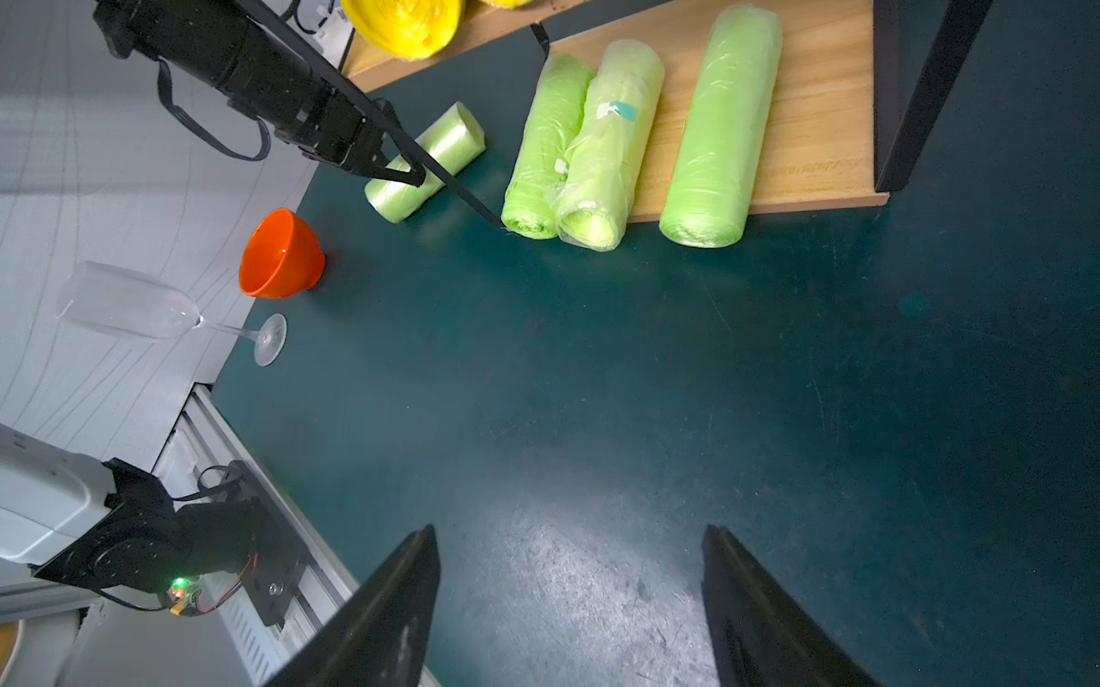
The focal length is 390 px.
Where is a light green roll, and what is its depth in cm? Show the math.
Pixel: (605, 153)
Edges: (577, 135), (643, 152)
Span in the image = sqrt((643 - 577)^2 + (152 - 135)^2) = 68 px
Actual span: about 4.9 cm
Distance from the camera = focal length * actual span / span in the image = 390 * 4.9 / 68 = 28.1 cm
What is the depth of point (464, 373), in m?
0.354
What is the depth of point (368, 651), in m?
0.065
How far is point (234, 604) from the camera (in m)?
0.407
